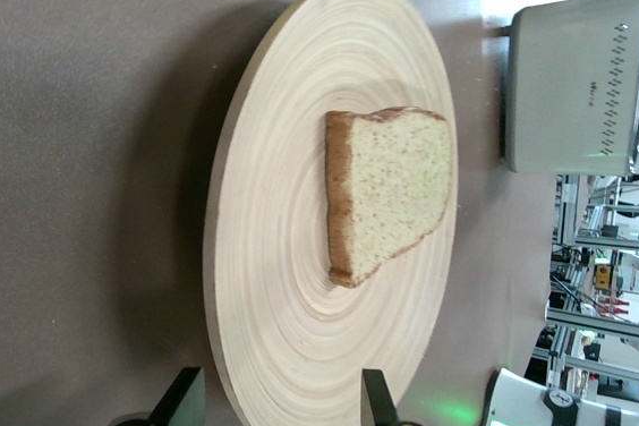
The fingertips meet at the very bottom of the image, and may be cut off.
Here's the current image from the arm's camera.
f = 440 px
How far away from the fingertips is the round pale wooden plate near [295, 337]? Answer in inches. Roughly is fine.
The gap is 4 inches.
